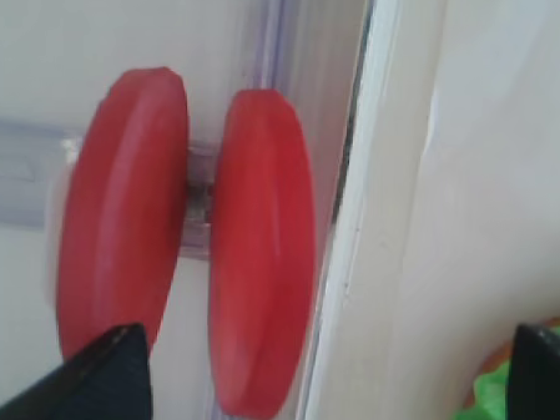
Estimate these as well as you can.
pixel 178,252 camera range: 7.9 in.
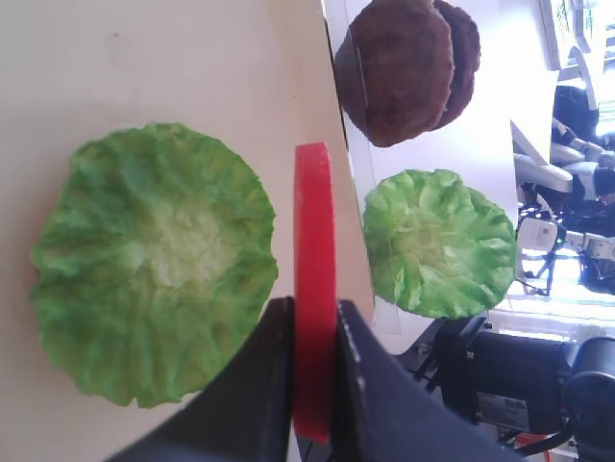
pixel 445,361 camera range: 20.0 in.
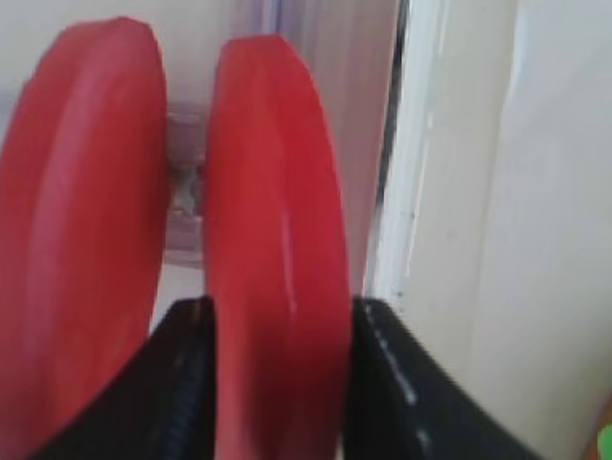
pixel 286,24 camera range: 6.6 in.
